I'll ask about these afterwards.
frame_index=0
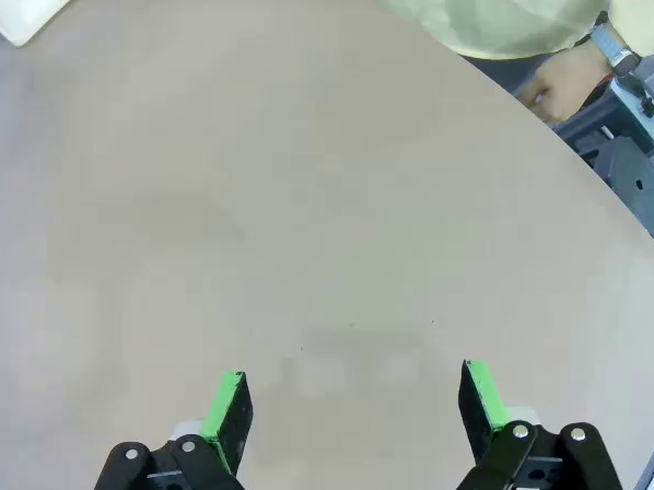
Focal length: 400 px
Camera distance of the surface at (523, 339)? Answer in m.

Its depth is about 0.267 m.

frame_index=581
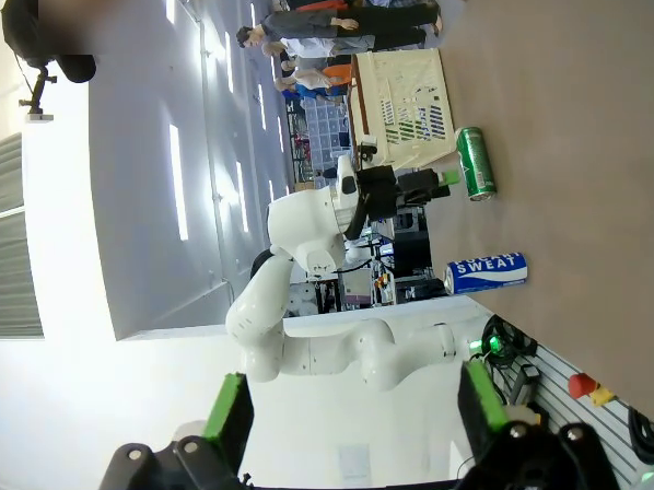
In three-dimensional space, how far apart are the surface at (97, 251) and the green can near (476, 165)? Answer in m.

I'd say 2.367 m.

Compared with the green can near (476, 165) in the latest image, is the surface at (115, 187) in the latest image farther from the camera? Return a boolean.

true

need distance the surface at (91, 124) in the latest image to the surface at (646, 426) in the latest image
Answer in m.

Somewhere around 2.947 m.

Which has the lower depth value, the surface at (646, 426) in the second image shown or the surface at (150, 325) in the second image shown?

The surface at (646, 426) in the second image shown is the nearer one.

